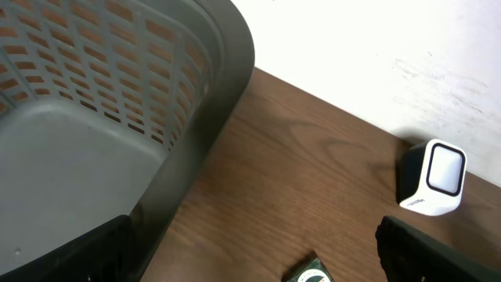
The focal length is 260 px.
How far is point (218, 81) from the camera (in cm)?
15.0
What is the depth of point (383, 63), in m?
0.422
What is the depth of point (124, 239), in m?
0.092
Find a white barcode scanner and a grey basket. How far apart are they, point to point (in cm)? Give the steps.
White barcode scanner: at (434, 160), depth ≈ 44.1 cm
Grey basket: at (126, 71), depth ≈ 25.3 cm
Difference across the image ≈ 45.6 cm
Depth difference = 44.1 - 25.3 = 18.8 cm
Total distance = √(difference across the image² + depth difference²) = √(45.6² + 18.8²) = 49.3 cm
